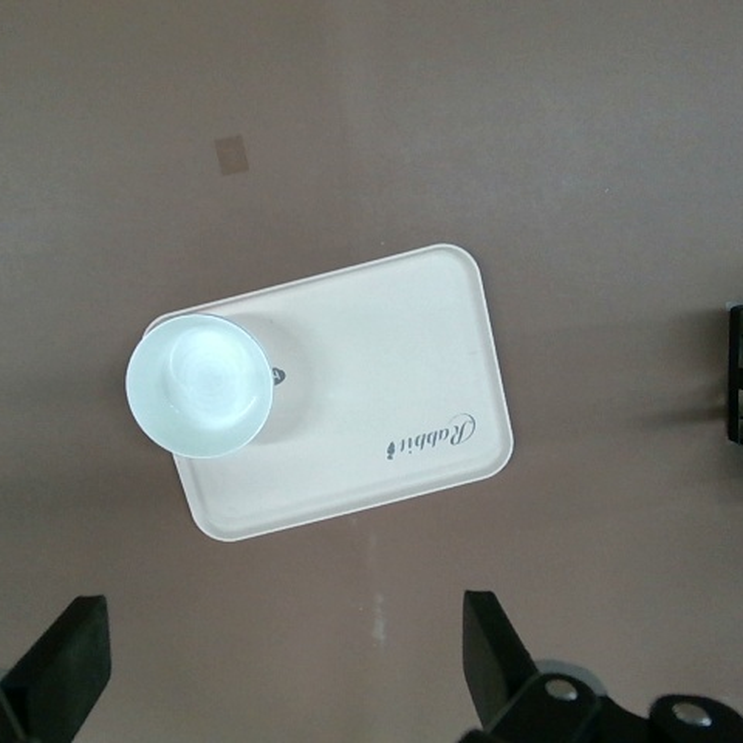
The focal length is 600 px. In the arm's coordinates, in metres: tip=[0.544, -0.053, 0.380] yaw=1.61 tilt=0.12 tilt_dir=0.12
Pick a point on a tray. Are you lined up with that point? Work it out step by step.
Tray: at (401, 373)
Spot straight below the gripper: (310, 358)
Offset right in the image ≈ 0.081 m
Offset up in the image ≈ -0.016 m
Image right, in the arm's axes = (cos(yaw), sin(yaw)) = (cos(1.61), sin(1.61)) = (-0.039, 0.999)
Image up, in the arm's axes = (-sin(yaw), cos(yaw)) = (-0.999, -0.039)
Move = offset right × image right + offset up × image up = 0.081 × (-0.039, 0.999) + (-0.016) × (-0.999, -0.039) = (0.013, 0.082) m
Target = tip + move = (0.544, -0.053) + (0.013, 0.082) = (0.557, 0.029) m
Distance to move = √(0.013² + 0.082²) = 0.083 m
Lined up (within 0.02 m)? 0.083 ≥ 0.02, so no
